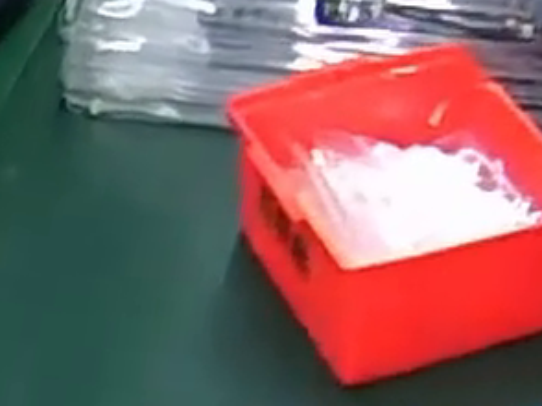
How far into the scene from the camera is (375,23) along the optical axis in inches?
25.95

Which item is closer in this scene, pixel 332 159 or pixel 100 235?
pixel 332 159

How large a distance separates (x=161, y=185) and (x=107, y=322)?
71mm

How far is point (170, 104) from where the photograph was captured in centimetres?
68.5

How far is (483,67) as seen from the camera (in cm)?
63.3

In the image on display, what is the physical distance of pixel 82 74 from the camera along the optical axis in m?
0.681

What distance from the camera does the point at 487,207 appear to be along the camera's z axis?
0.590m

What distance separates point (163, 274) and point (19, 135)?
98 millimetres

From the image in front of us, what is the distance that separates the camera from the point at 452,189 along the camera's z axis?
0.604 metres

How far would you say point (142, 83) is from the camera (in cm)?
68.0

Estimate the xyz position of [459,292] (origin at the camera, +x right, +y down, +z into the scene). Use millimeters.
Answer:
(70, 33, 530)

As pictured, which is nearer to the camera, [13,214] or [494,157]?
[494,157]

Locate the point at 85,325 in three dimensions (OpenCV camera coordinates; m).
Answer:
(-0.088, 0.058, 0.674)

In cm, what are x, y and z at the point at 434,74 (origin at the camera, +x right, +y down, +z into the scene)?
(7.1, -5.6, 61.7)

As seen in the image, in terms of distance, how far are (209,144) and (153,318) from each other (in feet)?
0.289

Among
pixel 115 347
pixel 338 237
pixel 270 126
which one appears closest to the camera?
pixel 338 237

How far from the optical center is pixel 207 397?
672mm

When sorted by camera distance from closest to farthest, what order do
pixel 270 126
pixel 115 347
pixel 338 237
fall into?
pixel 338 237 < pixel 270 126 < pixel 115 347

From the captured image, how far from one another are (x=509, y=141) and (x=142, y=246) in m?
0.188

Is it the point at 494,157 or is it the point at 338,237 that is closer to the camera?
the point at 338,237

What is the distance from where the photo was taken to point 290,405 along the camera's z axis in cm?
68.0

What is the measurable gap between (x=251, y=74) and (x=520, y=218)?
0.154 m

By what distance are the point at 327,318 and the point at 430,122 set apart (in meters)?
0.120
